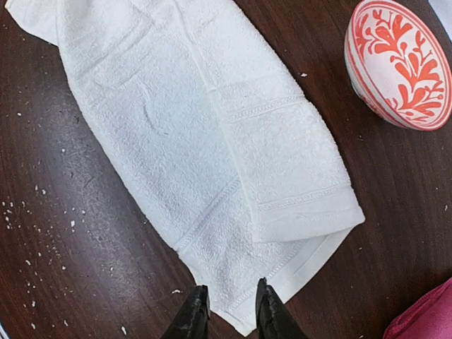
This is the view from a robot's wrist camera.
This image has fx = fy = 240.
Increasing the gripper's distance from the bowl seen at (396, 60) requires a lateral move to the left.
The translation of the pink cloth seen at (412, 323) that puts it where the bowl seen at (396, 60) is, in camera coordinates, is 3.3 centimeters to the left, 26.6 centimeters up and 1.0 centimeters forward.
